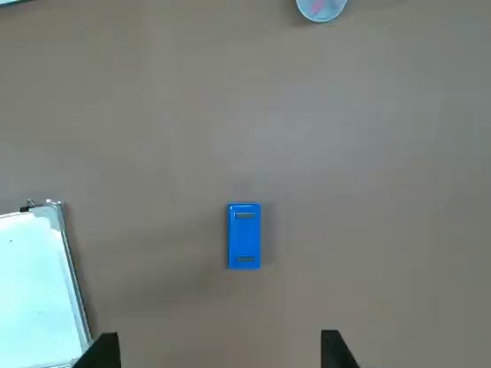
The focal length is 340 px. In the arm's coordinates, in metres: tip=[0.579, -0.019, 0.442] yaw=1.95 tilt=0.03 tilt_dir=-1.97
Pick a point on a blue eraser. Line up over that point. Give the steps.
Blue eraser: pixel (244, 215)
Spot straight below the gripper: (244, 224)
Error right in the picture ~ 0.001 m
Error up in the picture ~ 0.015 m
Picture right, in the arm's axes = (cos(yaw), sin(yaw)) = (cos(1.95), sin(1.95)) = (-0.370, 0.929)
Picture up, in the arm's axes = (-sin(yaw), cos(yaw)) = (-0.929, -0.370)
Move = error right * picture right + error up * picture up = 0.001 * (-0.370, 0.929) + 0.015 * (-0.929, -0.370) = (-0.014, -0.005) m
New position = tip + move = (0.579, -0.019) + (-0.014, -0.005) = (0.565, -0.024) m
Length of the move = sqrt((-0.014)**2 + (-0.005)**2) = 0.015 m
Lined up before moving (within 0.02 m)? 0.015 < 0.02, so yes
